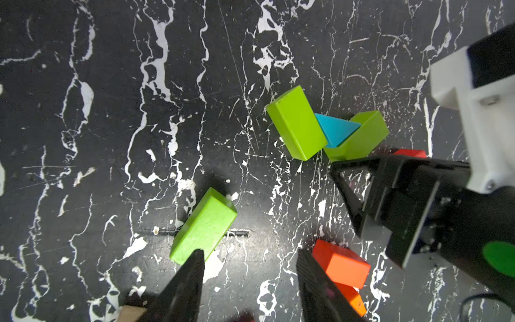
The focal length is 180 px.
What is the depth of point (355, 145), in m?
0.18
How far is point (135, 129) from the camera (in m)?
0.16
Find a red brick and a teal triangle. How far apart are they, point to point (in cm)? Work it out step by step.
Red brick: pixel (341, 263), depth ~ 19.5 cm
Teal triangle: pixel (335, 130), depth ~ 17.7 cm
Offset in the image plane ~ 13.4 cm
Depth offset = 19.5 - 17.7 = 1.8 cm
Straight-line distance = sqrt(offset in the image plane**2 + depth offset**2) = sqrt(13.4**2 + 1.8**2) = 13.5 cm
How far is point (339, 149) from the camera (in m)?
0.18
